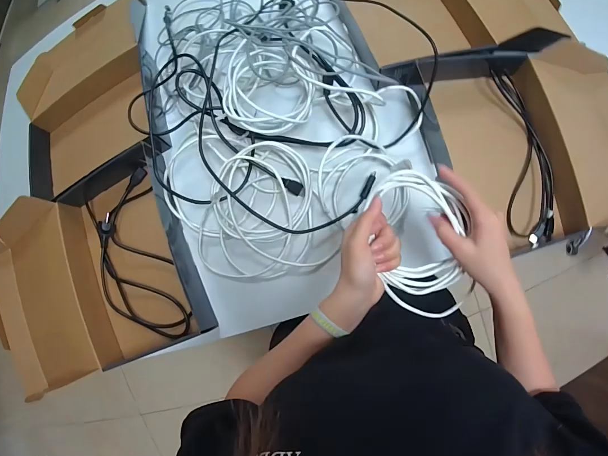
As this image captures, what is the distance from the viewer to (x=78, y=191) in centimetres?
57.5

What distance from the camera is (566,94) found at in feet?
1.552

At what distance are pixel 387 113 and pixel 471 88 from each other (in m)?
0.183

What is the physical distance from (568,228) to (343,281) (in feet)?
1.531

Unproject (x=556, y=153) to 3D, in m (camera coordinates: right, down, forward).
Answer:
(0.445, -0.141, 0.488)

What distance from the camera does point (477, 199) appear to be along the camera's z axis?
0.318m

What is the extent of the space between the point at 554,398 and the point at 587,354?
1.318 metres

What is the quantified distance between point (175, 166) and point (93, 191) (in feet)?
0.584

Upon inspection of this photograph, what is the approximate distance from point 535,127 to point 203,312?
2.270ft

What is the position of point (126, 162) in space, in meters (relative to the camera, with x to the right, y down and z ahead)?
(-0.334, -0.124, 0.578)

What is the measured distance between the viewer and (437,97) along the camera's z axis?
0.580m

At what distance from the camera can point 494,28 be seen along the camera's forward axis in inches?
19.12

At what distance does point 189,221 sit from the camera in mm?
573

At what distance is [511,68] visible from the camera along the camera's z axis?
0.539 m

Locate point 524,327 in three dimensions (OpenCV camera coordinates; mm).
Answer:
(240, 109, 312)

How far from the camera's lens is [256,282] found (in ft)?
1.856

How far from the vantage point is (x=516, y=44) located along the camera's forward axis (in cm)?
49.0
